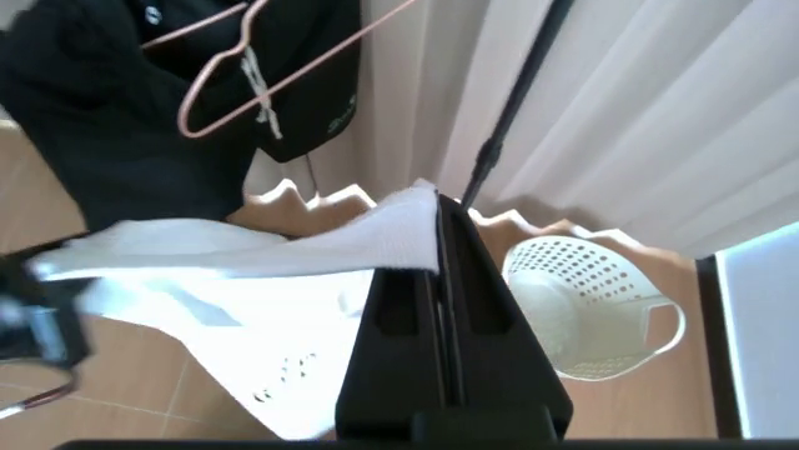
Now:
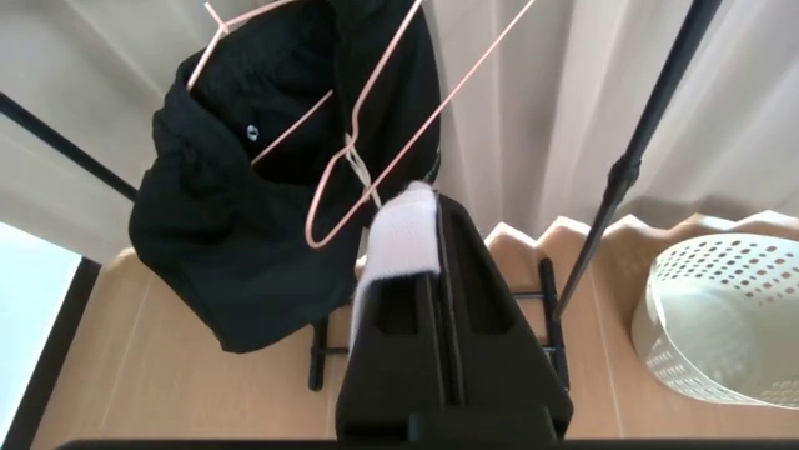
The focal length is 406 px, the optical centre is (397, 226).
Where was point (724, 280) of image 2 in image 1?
[568, 278]
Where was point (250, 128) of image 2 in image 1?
[150, 9]
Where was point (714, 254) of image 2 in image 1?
[564, 254]
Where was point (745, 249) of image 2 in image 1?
[586, 254]
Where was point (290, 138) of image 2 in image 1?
[191, 31]
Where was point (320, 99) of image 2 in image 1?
[232, 6]
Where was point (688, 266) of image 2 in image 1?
[544, 261]
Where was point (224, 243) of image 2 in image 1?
[98, 114]
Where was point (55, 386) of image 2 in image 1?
out of view
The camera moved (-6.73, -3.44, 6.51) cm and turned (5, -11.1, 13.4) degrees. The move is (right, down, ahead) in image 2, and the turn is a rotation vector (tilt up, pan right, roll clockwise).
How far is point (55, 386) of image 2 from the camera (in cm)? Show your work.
Same point in image 1: out of view, so can't triangulate
Estimated depth ≈ 149.1 cm
